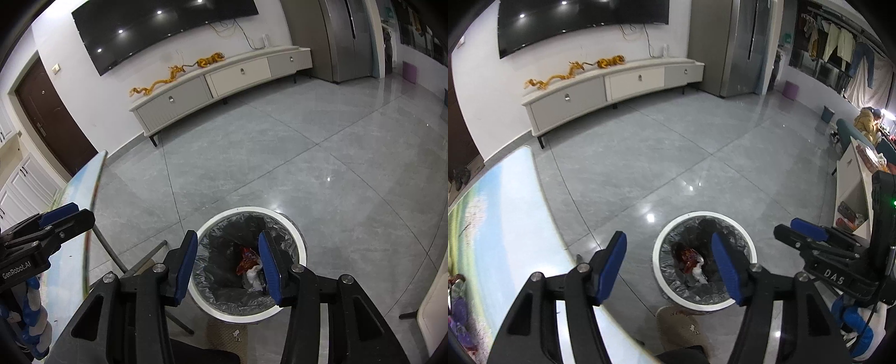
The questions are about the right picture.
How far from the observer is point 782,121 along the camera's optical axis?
1.576 m

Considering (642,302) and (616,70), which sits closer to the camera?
(642,302)

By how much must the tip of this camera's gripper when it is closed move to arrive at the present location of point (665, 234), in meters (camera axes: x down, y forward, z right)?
(0.072, 0.259, -0.011)

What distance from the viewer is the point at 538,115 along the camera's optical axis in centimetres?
84.3

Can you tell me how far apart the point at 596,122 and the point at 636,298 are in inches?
49.39

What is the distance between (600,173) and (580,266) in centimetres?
87.3

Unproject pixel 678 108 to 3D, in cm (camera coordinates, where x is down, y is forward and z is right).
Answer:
(-71.7, 143.4, 8.1)

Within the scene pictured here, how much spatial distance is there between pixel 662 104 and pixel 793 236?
1609 millimetres

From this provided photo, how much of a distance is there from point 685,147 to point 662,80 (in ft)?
2.837

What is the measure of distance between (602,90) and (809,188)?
168.2 cm

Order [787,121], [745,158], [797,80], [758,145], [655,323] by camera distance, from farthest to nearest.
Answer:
[797,80] > [787,121] > [758,145] > [745,158] > [655,323]

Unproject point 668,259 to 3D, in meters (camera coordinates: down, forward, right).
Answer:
(0.160, 0.366, -0.002)

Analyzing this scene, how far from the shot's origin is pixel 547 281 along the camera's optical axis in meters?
0.063

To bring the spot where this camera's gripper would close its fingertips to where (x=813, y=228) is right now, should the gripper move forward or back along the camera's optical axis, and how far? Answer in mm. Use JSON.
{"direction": "forward", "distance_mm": 26}

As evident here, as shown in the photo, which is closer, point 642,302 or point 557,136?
point 642,302

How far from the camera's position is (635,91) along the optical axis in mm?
1308

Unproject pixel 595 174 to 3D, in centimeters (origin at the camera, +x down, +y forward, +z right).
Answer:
(-7.7, 86.5, -40.3)

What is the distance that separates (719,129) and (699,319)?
1224 mm

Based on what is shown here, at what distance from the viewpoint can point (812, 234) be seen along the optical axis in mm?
157

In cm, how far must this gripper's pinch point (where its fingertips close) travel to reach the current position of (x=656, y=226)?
57.8

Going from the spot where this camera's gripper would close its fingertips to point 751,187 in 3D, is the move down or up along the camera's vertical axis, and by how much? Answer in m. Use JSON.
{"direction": "up", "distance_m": 0.038}

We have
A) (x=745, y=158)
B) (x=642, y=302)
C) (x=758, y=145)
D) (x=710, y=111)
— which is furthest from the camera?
(x=710, y=111)

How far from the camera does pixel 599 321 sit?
4.65 inches

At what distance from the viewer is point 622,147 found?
1.021 metres

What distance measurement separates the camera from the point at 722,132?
1215mm

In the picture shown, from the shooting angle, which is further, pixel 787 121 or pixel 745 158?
pixel 787 121

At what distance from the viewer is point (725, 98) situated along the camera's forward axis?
1753 mm
